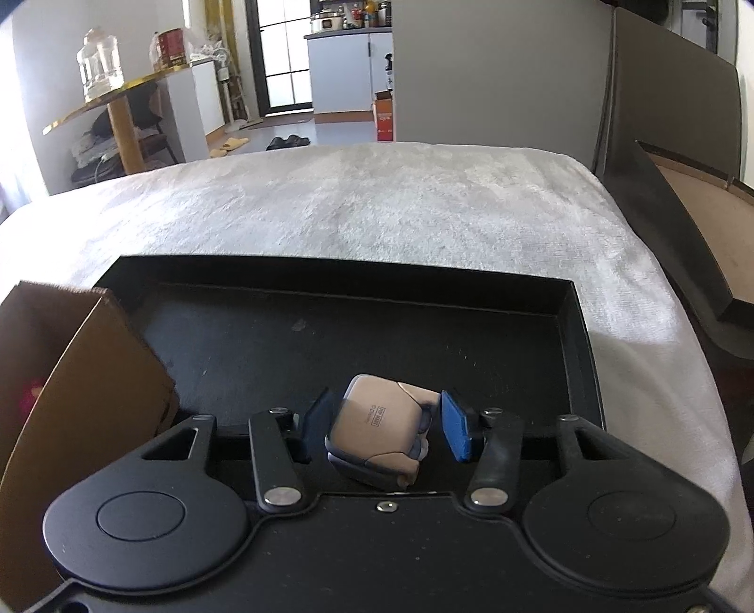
Pushing the black tray at (573, 340) to the beige cube-shaped toy moves it, in depth from the camera, closer
Along the image's vertical axis, the beige cube-shaped toy is displaced from the black tray at (573, 340) in this direction: down.
Horizontal move in the image needed to bring the black tray at (573, 340) to the beige cube-shaped toy: left.
